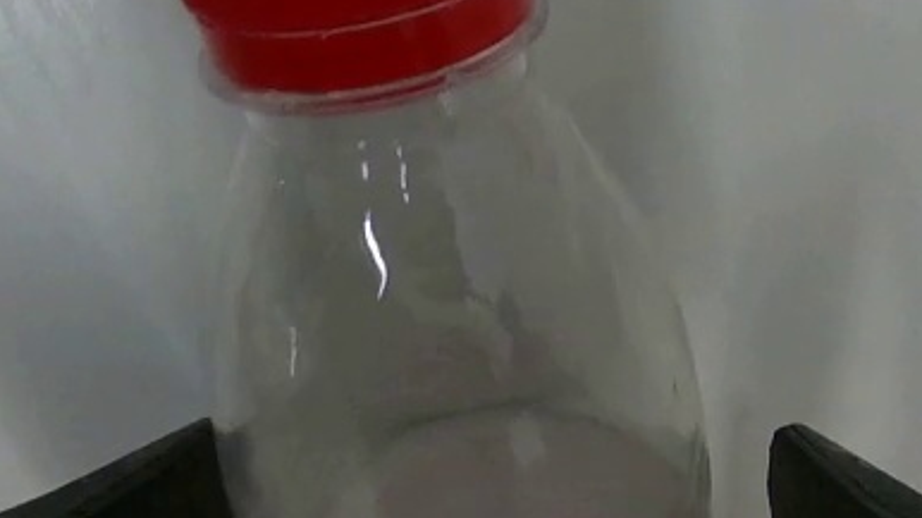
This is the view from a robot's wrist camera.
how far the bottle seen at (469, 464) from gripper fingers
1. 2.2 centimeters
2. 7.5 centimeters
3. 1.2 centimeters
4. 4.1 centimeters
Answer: 4
